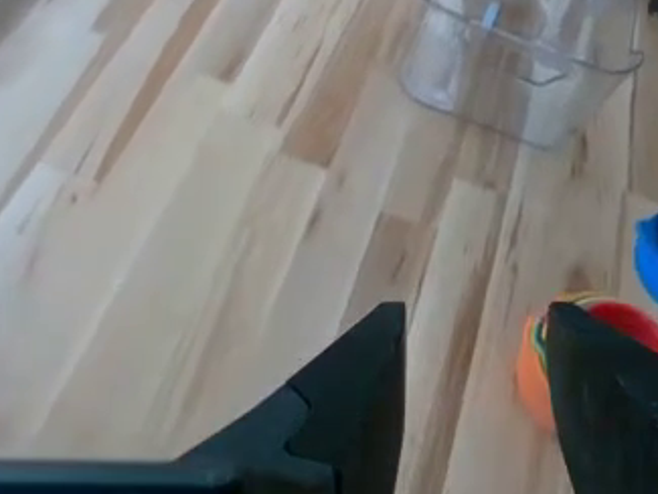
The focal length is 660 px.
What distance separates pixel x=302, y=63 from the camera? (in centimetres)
52 cm

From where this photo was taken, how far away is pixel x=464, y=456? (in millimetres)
395 mm

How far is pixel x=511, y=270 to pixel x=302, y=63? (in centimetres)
23 cm

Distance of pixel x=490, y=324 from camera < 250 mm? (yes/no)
No

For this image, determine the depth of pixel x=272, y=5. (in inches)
21 in

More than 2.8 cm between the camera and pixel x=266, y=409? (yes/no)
Yes

